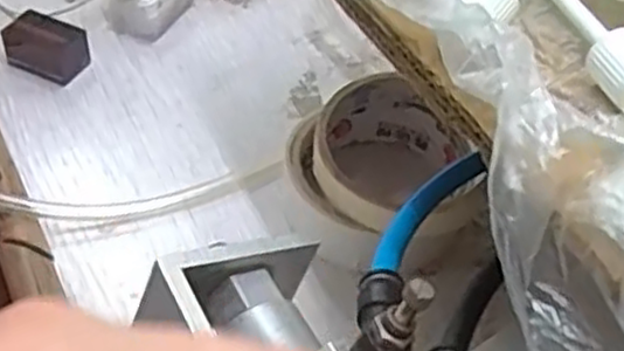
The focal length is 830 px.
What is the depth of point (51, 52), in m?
0.441
